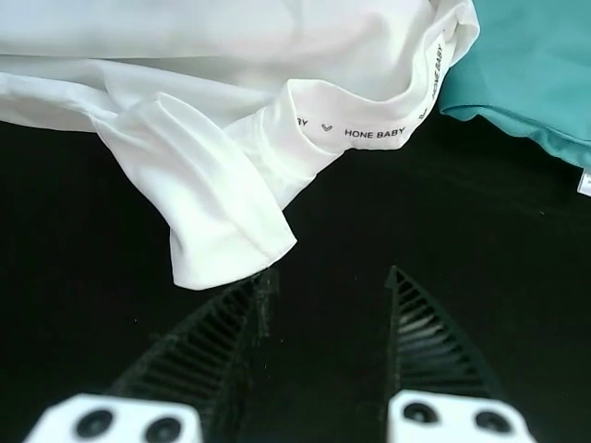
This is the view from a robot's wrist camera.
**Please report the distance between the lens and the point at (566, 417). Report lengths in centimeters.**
Depth: 26 cm.

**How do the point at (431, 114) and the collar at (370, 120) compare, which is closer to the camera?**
The collar at (370, 120) is nearer the lens.

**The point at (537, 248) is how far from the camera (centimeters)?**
Its depth is about 26 cm.

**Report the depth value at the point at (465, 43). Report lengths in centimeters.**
It's roughly 20 cm from the lens.

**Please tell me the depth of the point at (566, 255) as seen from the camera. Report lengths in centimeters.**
26 cm from the camera.

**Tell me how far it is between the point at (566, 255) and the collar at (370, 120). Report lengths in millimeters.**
The distance is about 166 mm.

